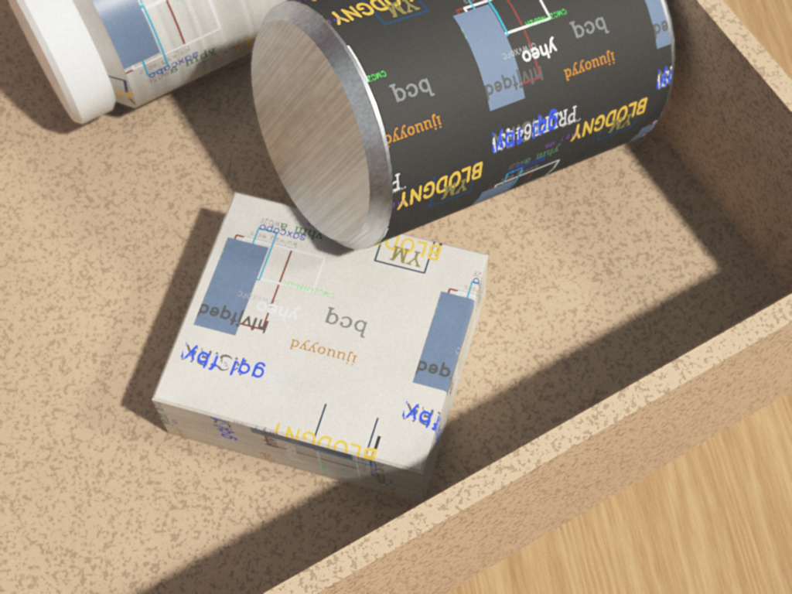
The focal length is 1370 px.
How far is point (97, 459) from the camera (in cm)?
42.1
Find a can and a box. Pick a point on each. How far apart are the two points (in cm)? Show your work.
Can: at (448, 100), depth: about 37.1 cm
Box: at (323, 349), depth: about 40.3 cm
Difference across the image: about 7.7 cm
Depth difference = 40.3 - 37.1 = 3.2 cm
Straight-line distance = sqrt(difference across the image^2 + depth difference^2) = sqrt(7.7^2 + 3.2^2) = 8.3 cm
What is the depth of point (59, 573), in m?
0.406
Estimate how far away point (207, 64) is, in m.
0.453
